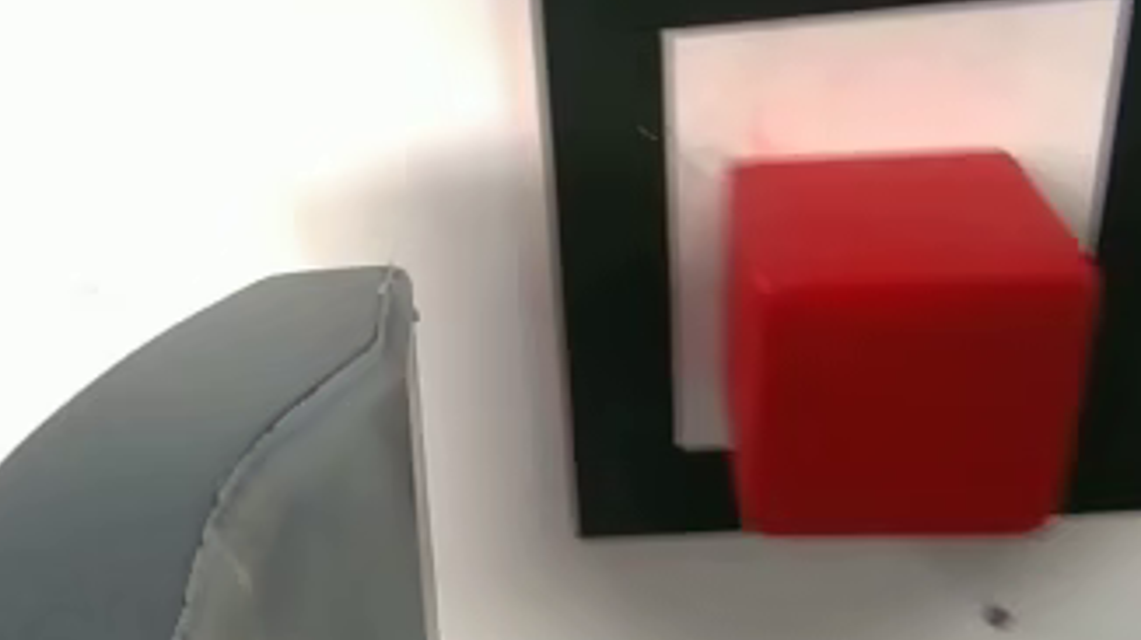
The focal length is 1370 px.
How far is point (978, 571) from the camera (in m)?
0.236
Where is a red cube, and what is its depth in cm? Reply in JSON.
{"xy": [908, 292], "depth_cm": 16.8}
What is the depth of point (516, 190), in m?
0.207
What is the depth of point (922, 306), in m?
0.168
